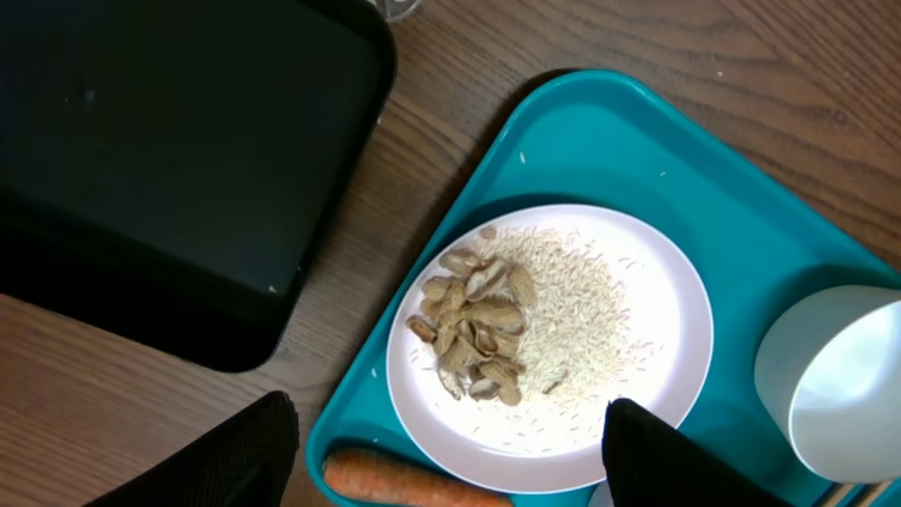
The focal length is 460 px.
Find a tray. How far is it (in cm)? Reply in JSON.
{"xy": [599, 147], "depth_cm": 24.2}
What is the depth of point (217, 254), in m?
0.25
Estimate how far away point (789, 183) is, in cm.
25.7
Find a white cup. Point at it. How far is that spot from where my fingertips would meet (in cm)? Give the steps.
Where the fingertips would meet: pixel (447, 416), depth: about 9.5 cm
White cup: pixel (849, 352), depth: about 28.8 cm
Ahead = object depth - fingertip depth = 28.8 - 9.5 = 19.3 cm
Right of the fingertips: about 25.4 cm
Down from the fingertips: about 2.9 cm
Straight-line distance = sqrt(ahead^2 + right^2 + down^2) = sqrt(19.3^2 + 25.4^2 + 2.9^2) = 32.0 cm
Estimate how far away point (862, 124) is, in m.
0.25
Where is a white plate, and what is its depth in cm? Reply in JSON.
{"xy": [511, 466], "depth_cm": 29.2}
